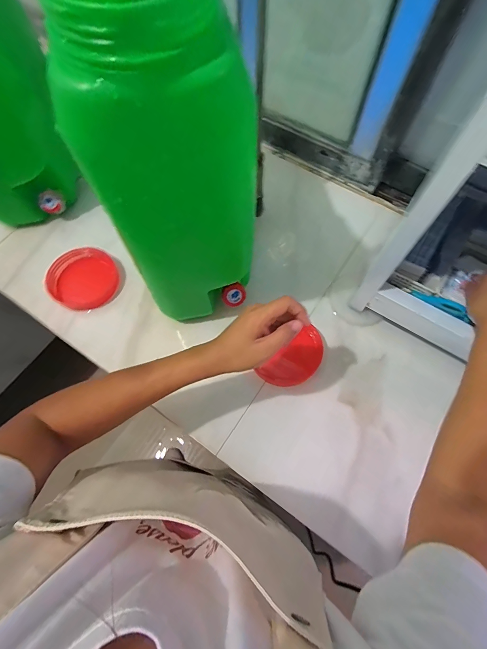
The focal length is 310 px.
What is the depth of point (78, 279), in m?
0.572
